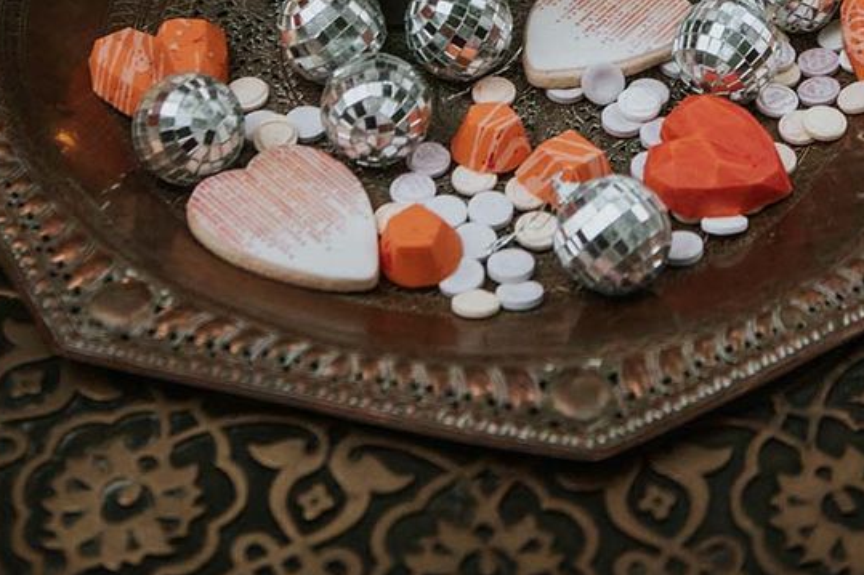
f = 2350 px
1. Find the depth of the heart shaped cookie at pixel 290,220.
Somewhere near 91cm.
2. Jaw opening for the silver disco ball ornament at pixel 188,128?
My estimate is 5cm.
3. the orange hexagonal candy at pixel 419,249, width
That'd be about 3cm.
4. What's the spatial distance between the silver disco ball ornament at pixel 188,128 and the heart shaped cookie at pixel 290,220?
I'd say 6cm.
